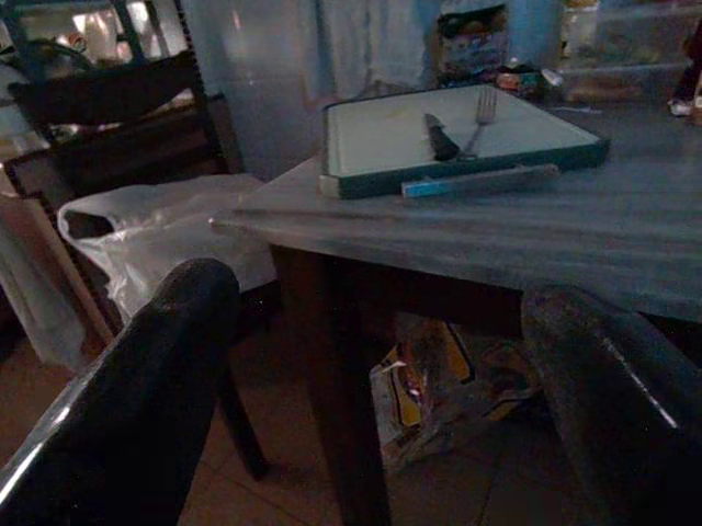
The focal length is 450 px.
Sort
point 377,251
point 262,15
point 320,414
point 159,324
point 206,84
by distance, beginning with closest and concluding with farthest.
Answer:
1. point 159,324
2. point 377,251
3. point 320,414
4. point 262,15
5. point 206,84

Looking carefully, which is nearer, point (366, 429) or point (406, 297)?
point (406, 297)

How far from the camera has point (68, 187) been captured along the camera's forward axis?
0.90 metres

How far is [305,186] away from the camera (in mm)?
479

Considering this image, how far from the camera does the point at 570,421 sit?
8.2cm

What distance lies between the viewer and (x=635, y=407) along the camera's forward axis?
6.5cm

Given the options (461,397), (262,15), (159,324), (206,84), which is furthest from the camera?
(206,84)

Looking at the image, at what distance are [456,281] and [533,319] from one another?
249mm

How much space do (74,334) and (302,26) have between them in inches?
37.03

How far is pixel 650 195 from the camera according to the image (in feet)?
1.19

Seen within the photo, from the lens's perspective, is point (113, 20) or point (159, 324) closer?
point (159, 324)

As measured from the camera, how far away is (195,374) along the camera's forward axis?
0.249 ft

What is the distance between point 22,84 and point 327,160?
0.71 m

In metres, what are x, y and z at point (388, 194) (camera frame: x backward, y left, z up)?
(-0.429, -0.032, 0.064)

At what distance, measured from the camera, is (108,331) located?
1053mm

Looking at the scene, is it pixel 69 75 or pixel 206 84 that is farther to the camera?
pixel 206 84

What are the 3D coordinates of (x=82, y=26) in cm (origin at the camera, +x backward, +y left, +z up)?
(-100.9, 61.8, 53.3)

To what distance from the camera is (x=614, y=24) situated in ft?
1.86

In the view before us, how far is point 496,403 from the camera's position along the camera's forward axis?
33.34 inches

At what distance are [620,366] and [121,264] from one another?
2.728 ft

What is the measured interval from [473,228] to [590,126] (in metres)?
0.29

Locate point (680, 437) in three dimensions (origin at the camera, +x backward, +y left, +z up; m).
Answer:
(-0.059, -0.043, -0.023)

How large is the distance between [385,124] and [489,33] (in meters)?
0.31
